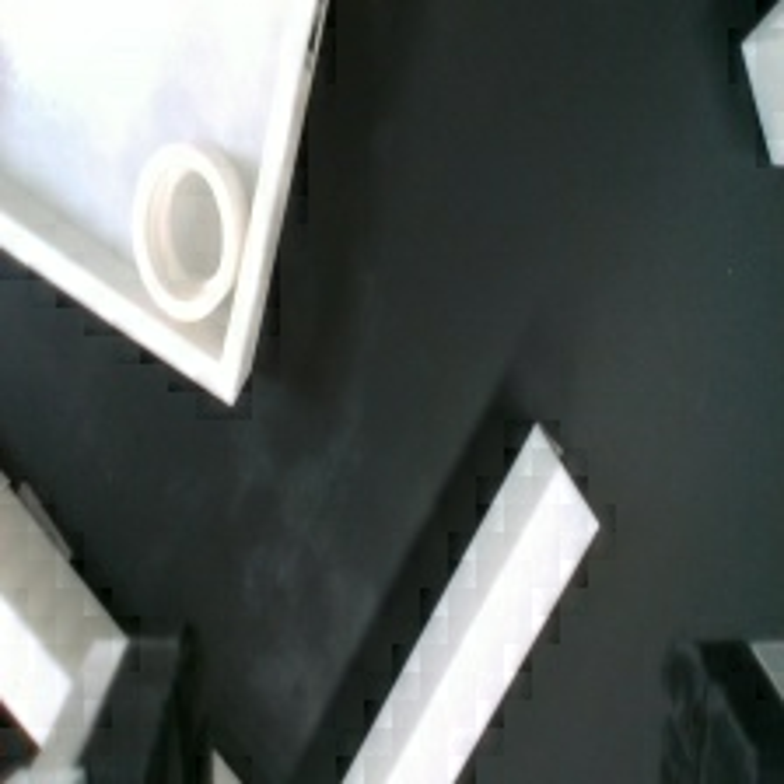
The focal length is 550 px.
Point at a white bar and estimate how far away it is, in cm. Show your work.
Position in the image: (537, 530)
Edge pixels: (438, 602), (527, 650)
Apparent size = √((527 − 438)² + (650 − 602)²) = 101 px
Real size ≈ 3.8 cm
Depth = focal length × real size ÷ apparent size = 550 × 3.8 ÷ 101 = 20.7 cm
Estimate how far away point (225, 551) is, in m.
0.225
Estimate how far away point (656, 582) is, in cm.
23.7
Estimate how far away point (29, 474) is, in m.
0.217
